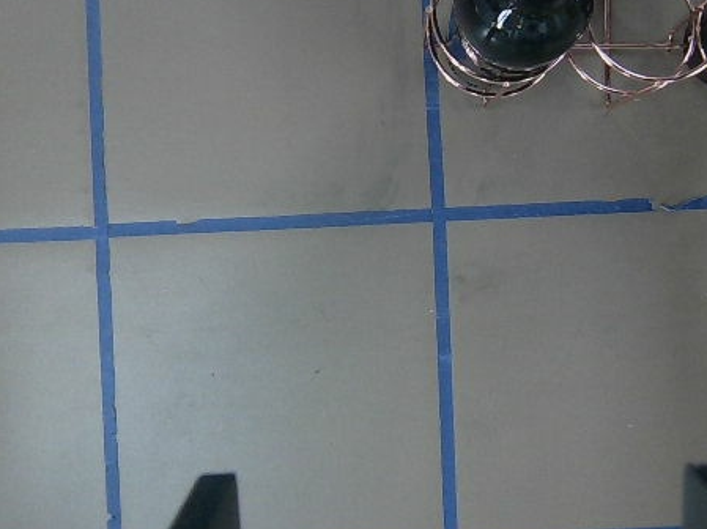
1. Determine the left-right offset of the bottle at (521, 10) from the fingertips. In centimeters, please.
4.3 to the right
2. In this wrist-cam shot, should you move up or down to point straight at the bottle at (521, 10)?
up
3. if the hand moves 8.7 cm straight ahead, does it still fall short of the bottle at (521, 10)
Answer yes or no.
yes
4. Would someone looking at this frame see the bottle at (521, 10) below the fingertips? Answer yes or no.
no
